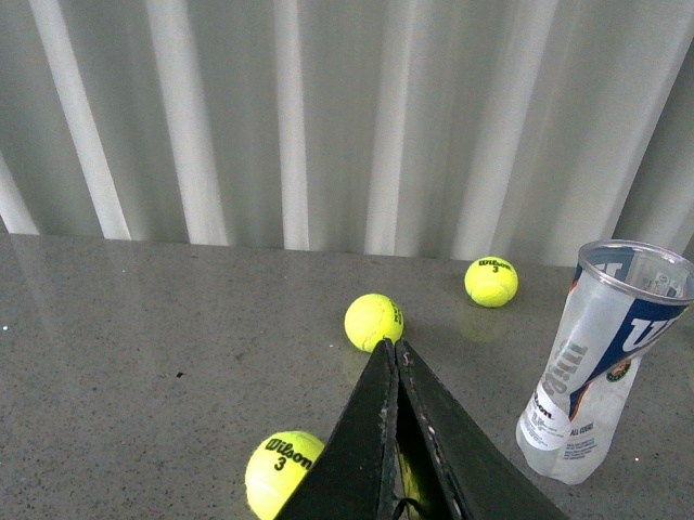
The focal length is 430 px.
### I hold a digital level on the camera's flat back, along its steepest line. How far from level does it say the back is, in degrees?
60

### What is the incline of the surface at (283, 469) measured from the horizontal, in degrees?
20

